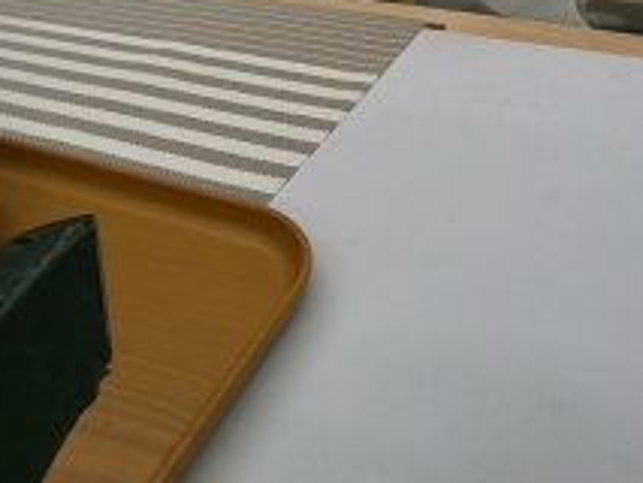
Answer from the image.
[INFO] distance from camera to the point at 104,13: 0.452 m
[INFO] the point at 629,399 or the point at 273,55 in front: the point at 629,399
[INFO] the point at 418,243 depth: 0.249 m
[INFO] depth to the point at 233,212: 0.250 m
